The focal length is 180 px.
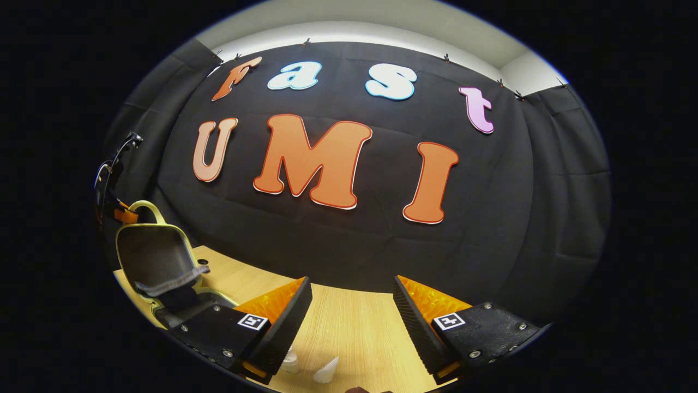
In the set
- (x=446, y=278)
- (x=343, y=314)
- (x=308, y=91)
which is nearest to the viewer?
(x=343, y=314)

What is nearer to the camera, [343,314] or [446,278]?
[343,314]

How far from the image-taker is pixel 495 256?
0.550 m

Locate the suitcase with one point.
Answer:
[155, 256]

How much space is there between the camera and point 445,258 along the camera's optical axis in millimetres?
565

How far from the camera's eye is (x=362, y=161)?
0.520 m

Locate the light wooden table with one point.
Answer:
(354, 338)

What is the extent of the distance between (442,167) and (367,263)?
45.3cm

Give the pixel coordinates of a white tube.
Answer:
(327, 373)

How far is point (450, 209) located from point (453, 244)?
158 mm

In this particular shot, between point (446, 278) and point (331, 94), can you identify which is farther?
point (446, 278)

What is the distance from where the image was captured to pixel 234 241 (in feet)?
1.875

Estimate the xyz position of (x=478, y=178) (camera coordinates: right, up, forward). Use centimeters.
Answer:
(47.5, 10.0, 52.5)

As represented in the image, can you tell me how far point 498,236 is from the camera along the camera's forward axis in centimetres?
53.8

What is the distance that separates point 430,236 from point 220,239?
2.717ft

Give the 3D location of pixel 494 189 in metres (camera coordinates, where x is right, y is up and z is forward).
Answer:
(0.569, 0.057, 0.526)

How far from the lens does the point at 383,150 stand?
0.517 m

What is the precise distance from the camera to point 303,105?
1.690 ft

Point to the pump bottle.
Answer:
[289, 360]

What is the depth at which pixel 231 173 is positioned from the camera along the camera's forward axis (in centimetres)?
52.0

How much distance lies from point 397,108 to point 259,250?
76.5 cm
